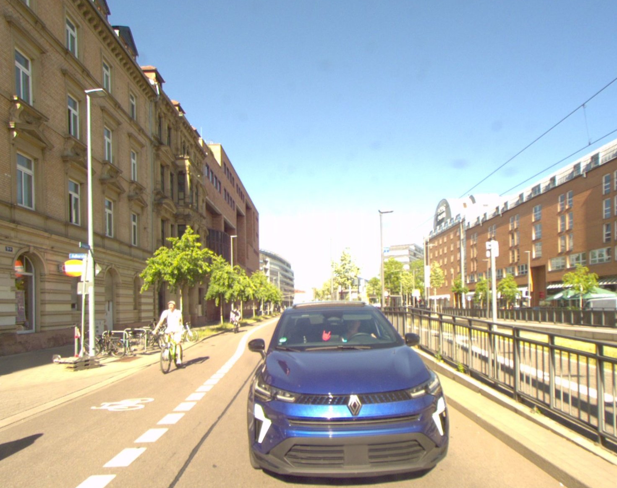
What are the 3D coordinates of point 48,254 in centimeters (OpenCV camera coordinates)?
(-1036, 47, 1519)

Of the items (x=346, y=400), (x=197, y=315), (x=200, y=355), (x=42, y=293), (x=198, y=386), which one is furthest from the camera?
(x=197, y=315)

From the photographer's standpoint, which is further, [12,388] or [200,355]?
[200,355]

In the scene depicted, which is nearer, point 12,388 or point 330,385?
point 330,385

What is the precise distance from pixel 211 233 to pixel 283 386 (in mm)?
38275

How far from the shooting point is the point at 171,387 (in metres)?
7.99

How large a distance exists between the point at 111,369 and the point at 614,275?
52.9 m

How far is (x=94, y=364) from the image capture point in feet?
32.6

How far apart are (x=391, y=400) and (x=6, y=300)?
1488 centimetres

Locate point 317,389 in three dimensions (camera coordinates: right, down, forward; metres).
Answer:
(0.07, 1.19, 2.99)

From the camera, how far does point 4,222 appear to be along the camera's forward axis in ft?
43.4

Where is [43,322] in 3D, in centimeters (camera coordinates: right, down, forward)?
(-1045, 309, 1457)

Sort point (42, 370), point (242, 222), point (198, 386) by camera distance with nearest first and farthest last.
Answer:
point (198, 386) < point (42, 370) < point (242, 222)

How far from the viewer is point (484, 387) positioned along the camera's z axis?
18.5 feet

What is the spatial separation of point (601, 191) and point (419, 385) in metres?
54.8

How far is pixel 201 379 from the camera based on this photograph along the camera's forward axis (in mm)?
8835

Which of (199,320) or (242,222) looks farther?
(242,222)

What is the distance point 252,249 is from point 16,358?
56740 millimetres

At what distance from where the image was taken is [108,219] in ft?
67.6

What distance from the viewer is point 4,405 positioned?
675 centimetres

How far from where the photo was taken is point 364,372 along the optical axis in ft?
11.2

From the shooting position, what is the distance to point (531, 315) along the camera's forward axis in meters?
23.5

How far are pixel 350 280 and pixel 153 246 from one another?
14.4m
